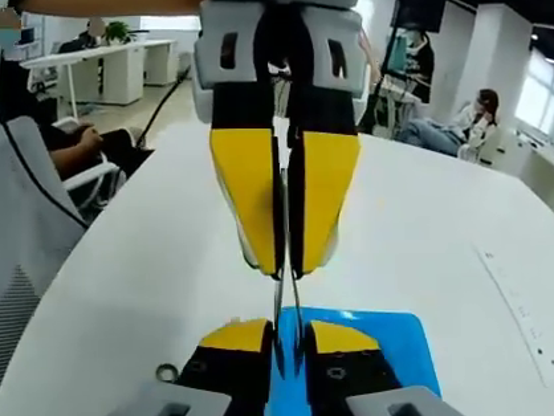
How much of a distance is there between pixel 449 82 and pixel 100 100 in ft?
16.97

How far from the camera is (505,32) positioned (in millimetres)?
2309

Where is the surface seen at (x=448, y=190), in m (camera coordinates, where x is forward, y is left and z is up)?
(0.565, -0.399, 0.038)

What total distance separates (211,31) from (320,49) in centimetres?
5.0

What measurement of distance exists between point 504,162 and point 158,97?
4.41m

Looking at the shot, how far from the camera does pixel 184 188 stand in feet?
1.33

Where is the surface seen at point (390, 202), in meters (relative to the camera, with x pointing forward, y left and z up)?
(0.471, -0.201, 0.009)

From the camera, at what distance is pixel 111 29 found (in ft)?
8.63

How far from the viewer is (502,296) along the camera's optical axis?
0.30 meters

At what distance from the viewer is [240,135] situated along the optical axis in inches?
3.56

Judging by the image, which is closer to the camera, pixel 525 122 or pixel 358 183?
pixel 358 183

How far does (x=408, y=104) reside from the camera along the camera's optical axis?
2064 millimetres

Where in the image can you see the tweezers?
[296,304]

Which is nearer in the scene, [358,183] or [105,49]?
[358,183]

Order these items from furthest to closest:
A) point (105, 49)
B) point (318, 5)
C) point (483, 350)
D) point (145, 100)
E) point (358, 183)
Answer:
point (145, 100) → point (105, 49) → point (358, 183) → point (483, 350) → point (318, 5)

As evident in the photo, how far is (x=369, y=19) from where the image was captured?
11.160ft

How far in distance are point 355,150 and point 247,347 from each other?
3.02 inches

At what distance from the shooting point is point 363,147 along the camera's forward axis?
67.9cm
